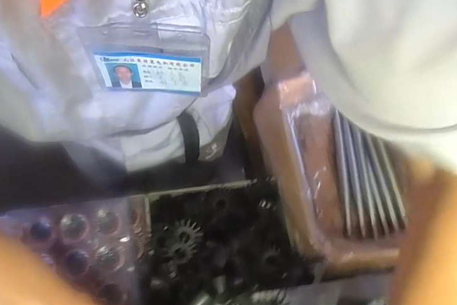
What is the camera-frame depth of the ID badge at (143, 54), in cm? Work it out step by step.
Opposite edges: (79, 38), (209, 46)
True size parallel to the image plane ≈ 11.1 cm
Size in pixels = √((209 − 79)² + (46 − 38)²) = 130 px
Focal length ≈ 350 px
Depth = focal length × true size / size in pixels = 350 × 11.1 / 130 = 29.9 cm
